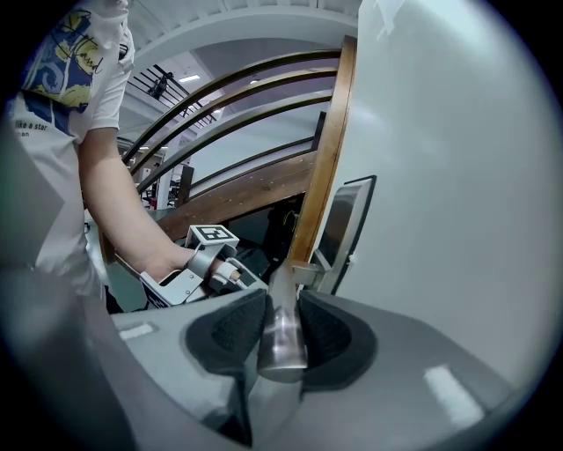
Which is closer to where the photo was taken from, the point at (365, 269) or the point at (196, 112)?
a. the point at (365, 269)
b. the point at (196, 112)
a
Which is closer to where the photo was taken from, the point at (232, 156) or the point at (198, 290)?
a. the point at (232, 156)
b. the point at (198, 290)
b
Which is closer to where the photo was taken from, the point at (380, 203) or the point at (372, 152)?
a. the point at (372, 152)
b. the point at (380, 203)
b
